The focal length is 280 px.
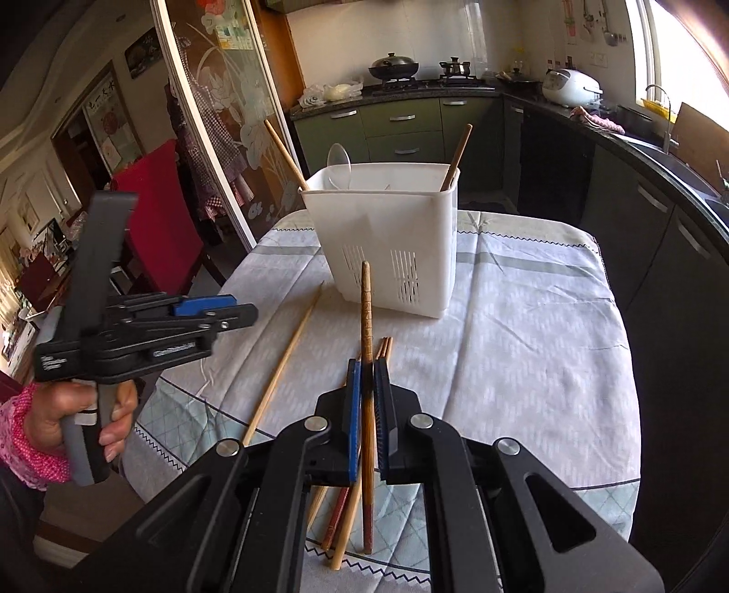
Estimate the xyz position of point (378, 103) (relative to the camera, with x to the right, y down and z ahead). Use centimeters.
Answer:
(9.4, -112.0, 130.9)

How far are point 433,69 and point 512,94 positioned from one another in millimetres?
703

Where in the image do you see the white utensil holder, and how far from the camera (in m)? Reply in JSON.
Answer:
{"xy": [387, 228], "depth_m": 0.236}

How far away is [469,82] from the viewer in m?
1.306

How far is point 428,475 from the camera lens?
63mm

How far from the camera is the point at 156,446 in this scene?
0.823 ft

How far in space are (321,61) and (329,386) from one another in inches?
86.14

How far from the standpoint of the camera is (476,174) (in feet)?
5.225

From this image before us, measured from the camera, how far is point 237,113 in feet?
2.911

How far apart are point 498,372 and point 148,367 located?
0.285m

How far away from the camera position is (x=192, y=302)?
20.7 centimetres

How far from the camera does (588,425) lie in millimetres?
183

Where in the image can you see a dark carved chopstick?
[366,310]

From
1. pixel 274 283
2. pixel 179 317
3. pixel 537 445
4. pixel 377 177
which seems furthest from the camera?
pixel 274 283

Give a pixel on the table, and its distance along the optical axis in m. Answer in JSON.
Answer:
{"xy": [524, 342], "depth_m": 0.262}

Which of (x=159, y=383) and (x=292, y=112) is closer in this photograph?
(x=159, y=383)

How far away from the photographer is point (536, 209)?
47.39 inches

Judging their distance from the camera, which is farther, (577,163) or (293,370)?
(577,163)

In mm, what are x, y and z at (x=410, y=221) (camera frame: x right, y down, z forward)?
(39, -65, 220)

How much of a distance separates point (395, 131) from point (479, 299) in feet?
4.939
